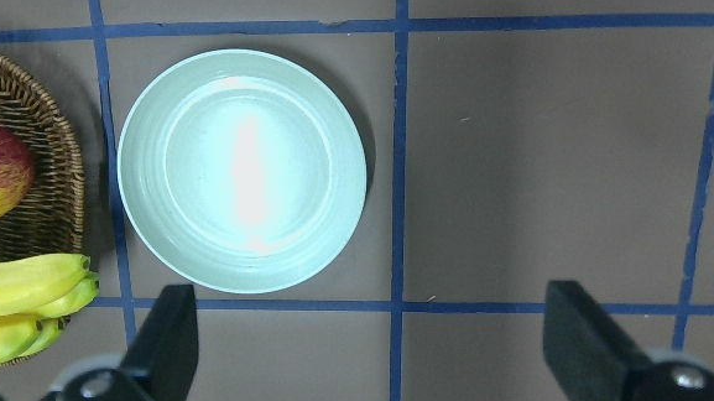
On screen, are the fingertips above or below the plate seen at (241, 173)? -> The fingertips appear below the plate seen at (241, 173) in the 2D image.
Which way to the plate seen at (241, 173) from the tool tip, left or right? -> Relative to the gripper, the plate is on the left.
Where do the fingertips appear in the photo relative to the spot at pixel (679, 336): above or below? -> The fingertips appear above the spot at pixel (679, 336) in the photo.
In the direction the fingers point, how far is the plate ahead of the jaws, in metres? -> The approach-axis offset between the TCP and the plate is 0.307m.
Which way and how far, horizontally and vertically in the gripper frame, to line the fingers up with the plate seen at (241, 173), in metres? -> The in-plane displacement from the gripper axis to the plate seen at (241, 173) amounts to 0.088m to the left and 0.042m down.
